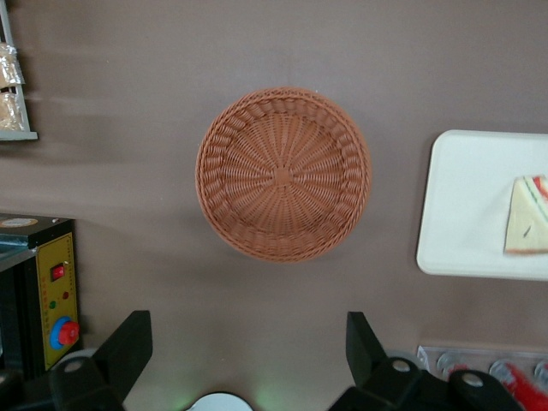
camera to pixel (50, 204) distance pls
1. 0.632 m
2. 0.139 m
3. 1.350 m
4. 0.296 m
1
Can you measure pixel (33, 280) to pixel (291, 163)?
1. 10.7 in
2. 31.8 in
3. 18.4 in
3
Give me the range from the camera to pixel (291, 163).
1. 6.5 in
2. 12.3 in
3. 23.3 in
3
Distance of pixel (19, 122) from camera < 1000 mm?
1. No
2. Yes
2
